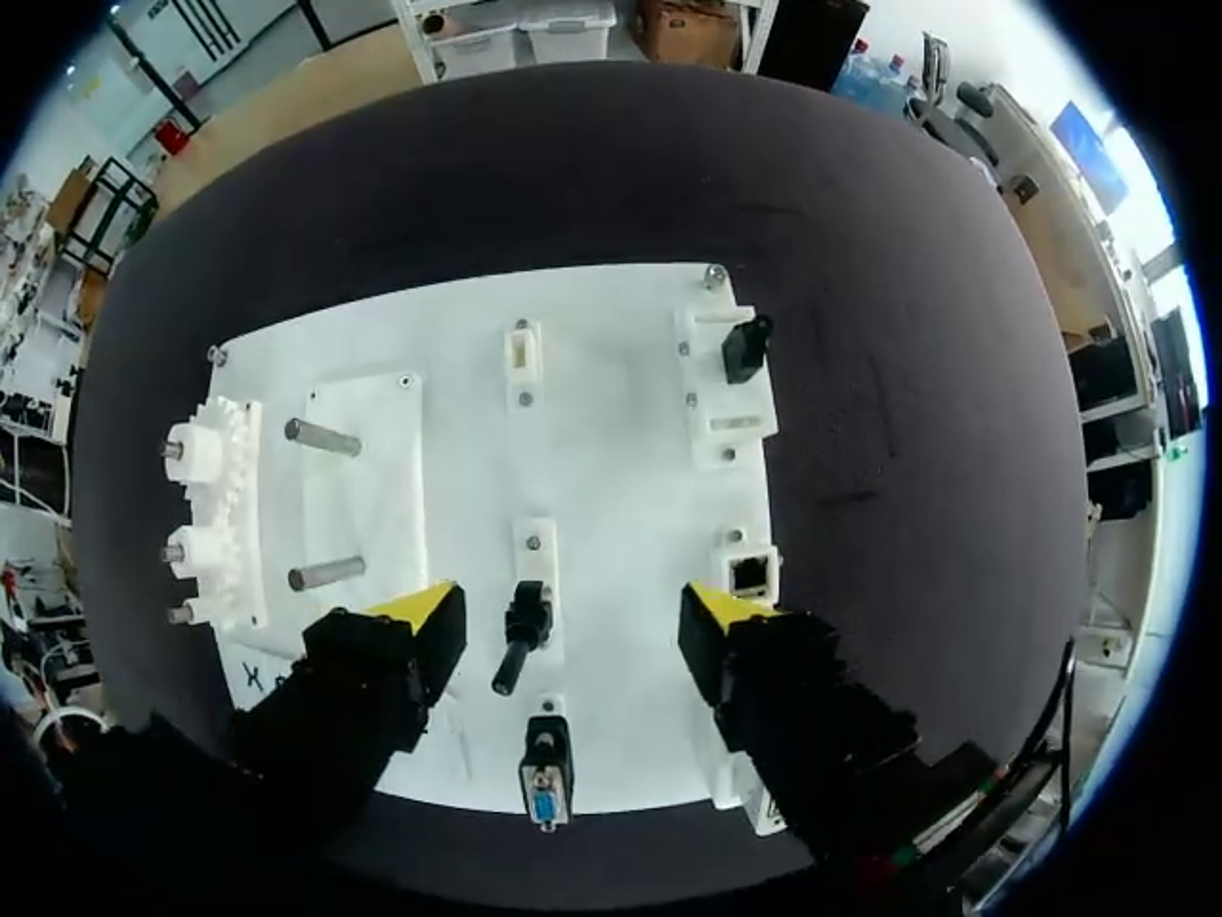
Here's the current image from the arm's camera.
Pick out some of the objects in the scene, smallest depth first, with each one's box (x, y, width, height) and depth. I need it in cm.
metal peg: [288, 556, 79, 36]; 10.6 cm
metal peg: [284, 418, 77, 39]; 10.9 cm
black cable connector: [722, 315, 51, 69]; 11.5 cm
white assembly board: [210, 264, 561, 552]; 15.1 cm

